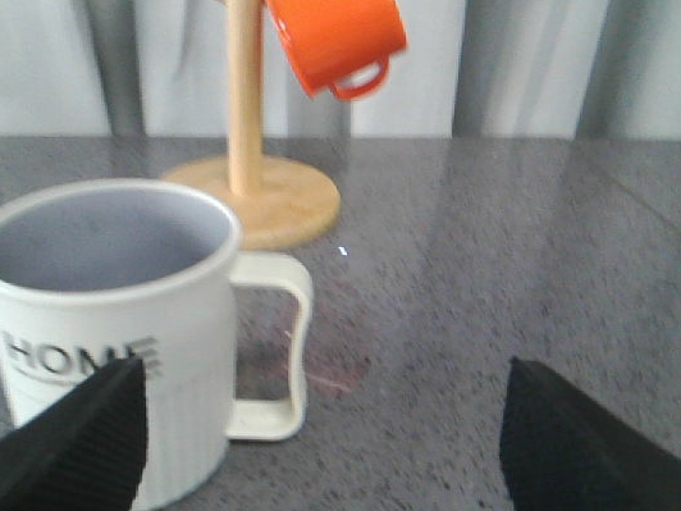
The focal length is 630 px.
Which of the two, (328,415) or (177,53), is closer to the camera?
(328,415)

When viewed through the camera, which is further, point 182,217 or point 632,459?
point 182,217

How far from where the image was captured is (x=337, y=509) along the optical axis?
23.2 cm

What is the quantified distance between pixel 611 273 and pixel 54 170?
1.312 feet

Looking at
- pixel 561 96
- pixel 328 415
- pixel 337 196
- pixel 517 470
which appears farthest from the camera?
pixel 561 96

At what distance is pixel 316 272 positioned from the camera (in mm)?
372

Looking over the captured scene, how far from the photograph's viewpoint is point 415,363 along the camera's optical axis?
0.306m

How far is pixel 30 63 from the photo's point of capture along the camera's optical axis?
52.1cm

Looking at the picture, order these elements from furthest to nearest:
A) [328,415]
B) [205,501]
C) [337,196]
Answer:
1. [337,196]
2. [328,415]
3. [205,501]

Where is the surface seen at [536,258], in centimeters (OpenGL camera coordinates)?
(12.4, -0.2, -40.3)

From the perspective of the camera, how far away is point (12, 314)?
6.95 inches

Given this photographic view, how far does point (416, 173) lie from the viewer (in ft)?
1.678

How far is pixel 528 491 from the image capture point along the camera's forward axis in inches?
4.18

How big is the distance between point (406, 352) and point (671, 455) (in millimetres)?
230

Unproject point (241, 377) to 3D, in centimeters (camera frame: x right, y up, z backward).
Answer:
(-4.6, -5.6, -29.1)

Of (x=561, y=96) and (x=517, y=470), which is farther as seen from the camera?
(x=561, y=96)

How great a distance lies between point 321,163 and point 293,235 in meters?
0.140

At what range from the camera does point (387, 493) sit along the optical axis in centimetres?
24.0

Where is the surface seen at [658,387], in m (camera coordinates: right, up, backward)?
(0.149, -0.062, -0.302)

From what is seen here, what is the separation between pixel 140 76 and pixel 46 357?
42.6 centimetres

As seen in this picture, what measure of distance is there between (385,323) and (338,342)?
31mm

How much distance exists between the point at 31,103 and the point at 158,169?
14.6 cm

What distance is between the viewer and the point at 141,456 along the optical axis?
0.361 ft
